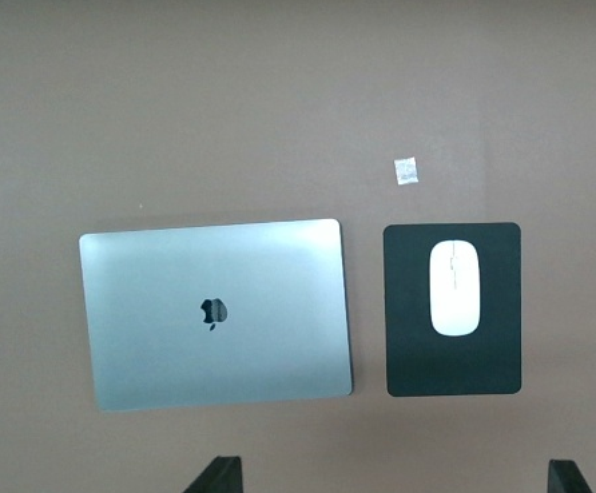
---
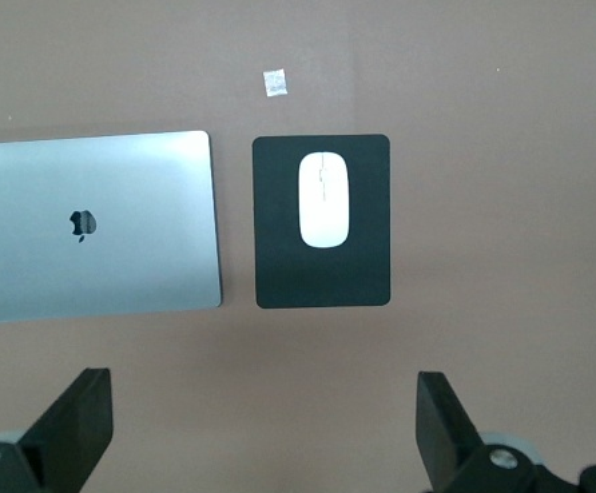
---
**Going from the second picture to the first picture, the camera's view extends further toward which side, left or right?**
left

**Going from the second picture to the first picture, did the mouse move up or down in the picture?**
down

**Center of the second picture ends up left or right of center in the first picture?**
right

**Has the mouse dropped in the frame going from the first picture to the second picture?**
no

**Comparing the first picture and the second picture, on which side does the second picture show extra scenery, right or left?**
right

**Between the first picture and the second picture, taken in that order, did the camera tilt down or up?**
down

